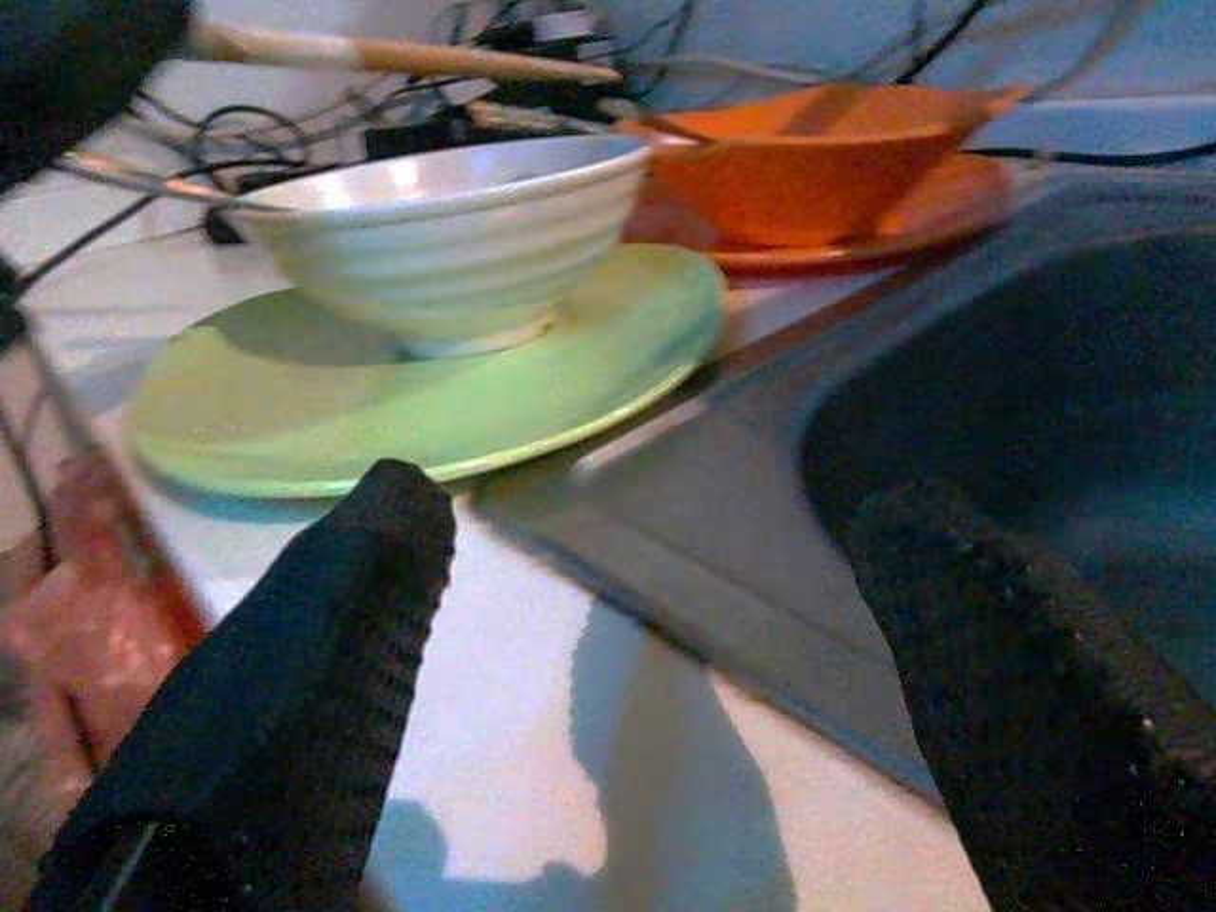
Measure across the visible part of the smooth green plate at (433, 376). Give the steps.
Physical size ≈ 19.5 cm
Opposite edges: (128, 417), (715, 339)
Size in the image = √((715 - 128)² + (417 - 339)²) = 592 px
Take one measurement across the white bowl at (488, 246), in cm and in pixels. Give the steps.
Physical size ≈ 11.3 cm
Opposite edges: (289, 278), (622, 226)
Size in the image = √((622 - 289)² + (278 - 226)²) = 337 px
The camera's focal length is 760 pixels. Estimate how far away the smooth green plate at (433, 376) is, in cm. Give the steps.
Distance = focal length × physical size / size in the image = 760 × 19.5 / 592 = 25.0 cm
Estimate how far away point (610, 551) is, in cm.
16.9
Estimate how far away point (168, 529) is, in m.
0.212
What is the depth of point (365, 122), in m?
0.742
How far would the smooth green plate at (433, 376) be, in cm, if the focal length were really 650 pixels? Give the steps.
Distance = focal length × physical size / size in the image = 650 × 19.5 / 592 = 21.4 cm
